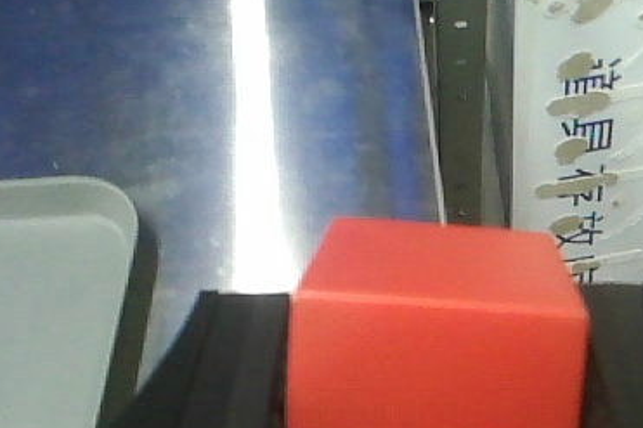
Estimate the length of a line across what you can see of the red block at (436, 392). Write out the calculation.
Physical size ≈ 3.2 cm
Endpoints: (289, 385), (579, 400)
Size in pixels = √((579 − 289)² + (400 − 385)²) = 290 px
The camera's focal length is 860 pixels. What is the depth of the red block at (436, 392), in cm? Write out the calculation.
Distance = focal length × physical size ÷ size in pixels = 860 × 3.2 ÷ 290 = 9.5 cm
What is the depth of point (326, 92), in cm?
43.4
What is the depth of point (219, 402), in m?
0.090
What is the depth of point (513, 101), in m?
0.987
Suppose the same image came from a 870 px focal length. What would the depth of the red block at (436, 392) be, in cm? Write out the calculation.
Distance = focal length × physical size ÷ size in pixels = 870 × 3.2 ÷ 290 = 9.6 cm
